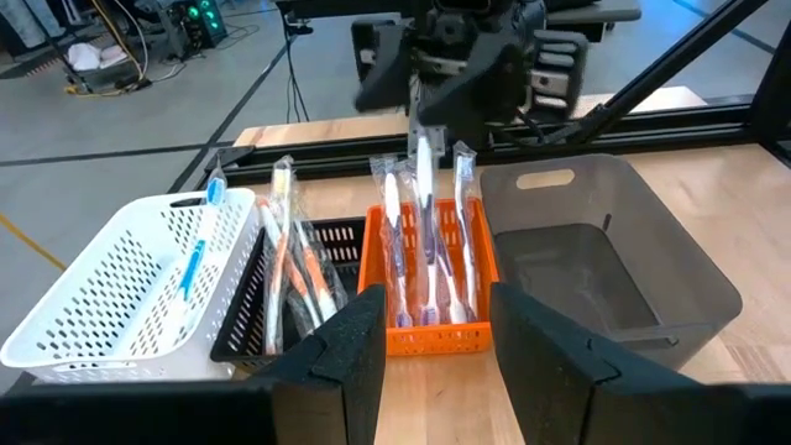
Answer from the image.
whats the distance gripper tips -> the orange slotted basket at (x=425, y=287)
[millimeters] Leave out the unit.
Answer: 232
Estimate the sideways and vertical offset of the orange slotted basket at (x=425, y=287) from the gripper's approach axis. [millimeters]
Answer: 12 to the right, then 109 down
